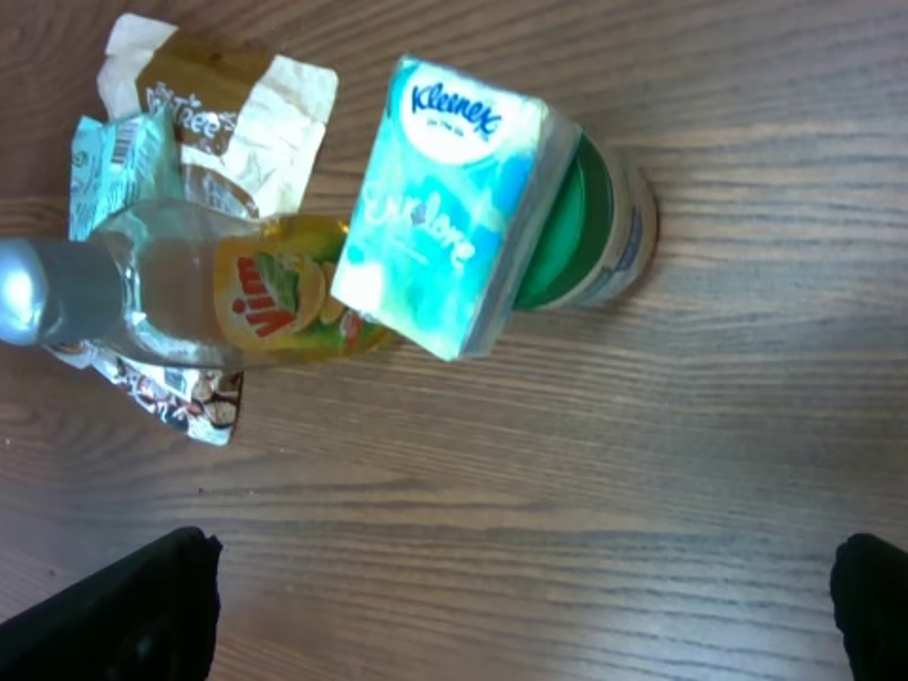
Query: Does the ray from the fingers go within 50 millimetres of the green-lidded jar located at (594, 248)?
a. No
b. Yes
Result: b.
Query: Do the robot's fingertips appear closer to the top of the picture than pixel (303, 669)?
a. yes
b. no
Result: a.
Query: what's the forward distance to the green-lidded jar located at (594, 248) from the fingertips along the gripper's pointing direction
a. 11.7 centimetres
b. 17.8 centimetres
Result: a.
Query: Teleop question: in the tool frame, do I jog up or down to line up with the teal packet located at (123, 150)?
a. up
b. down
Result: a.
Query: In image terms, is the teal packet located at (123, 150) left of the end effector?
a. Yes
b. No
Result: a.
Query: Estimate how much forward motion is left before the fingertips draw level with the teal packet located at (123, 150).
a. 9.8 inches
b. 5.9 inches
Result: a.
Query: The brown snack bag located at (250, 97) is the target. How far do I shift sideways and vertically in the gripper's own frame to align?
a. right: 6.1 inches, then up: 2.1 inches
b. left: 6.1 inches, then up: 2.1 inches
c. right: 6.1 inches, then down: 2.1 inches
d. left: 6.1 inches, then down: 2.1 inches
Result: b.
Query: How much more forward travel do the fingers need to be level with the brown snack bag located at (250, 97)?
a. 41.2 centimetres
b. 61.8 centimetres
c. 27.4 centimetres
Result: c.
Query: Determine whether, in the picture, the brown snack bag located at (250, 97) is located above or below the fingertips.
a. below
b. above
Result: b.
